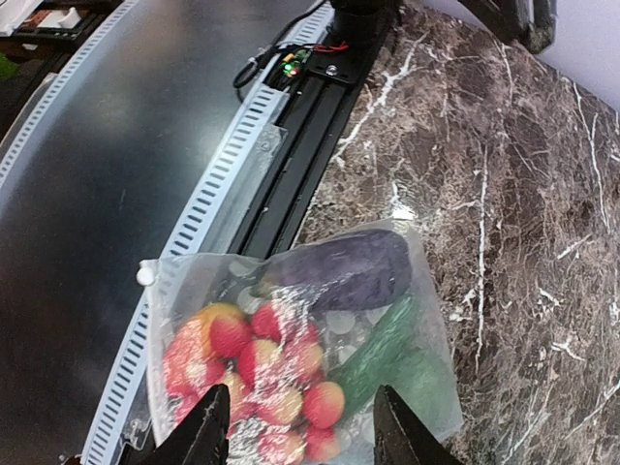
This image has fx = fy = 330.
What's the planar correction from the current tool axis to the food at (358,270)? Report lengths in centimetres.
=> Move 4.6 cm to the right and 5.4 cm down.
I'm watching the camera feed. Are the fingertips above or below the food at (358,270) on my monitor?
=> The fingertips appear below the food at (358,270) in the frame.
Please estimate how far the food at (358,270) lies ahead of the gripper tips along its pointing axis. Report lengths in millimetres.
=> Still 164 mm.
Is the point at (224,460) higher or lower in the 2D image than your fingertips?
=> In the 2D image, the point at (224,460) appears lower than the fingertips.
